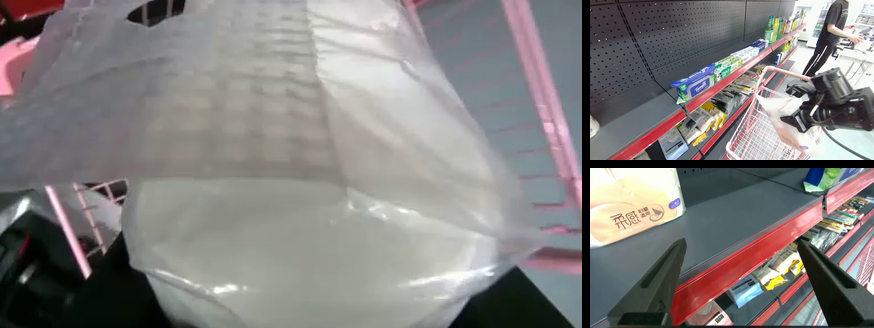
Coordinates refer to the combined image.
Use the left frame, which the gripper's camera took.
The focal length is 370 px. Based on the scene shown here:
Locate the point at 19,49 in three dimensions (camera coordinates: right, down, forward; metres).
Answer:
(-0.231, -0.098, 0.300)

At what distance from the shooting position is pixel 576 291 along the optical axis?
1.25m

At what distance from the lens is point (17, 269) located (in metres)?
0.74

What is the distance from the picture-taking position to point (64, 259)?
30.03 inches

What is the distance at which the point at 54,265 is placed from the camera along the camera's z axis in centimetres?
75.7

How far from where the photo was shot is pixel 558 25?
1.24m

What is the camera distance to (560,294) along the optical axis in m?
1.23

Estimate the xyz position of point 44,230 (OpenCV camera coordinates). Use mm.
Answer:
(-520, 139, 734)

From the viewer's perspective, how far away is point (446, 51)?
1118 mm

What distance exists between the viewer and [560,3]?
1.24 meters

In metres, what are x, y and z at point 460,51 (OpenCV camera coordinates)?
(0.481, -0.322, 1.114)

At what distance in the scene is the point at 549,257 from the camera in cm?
33.2
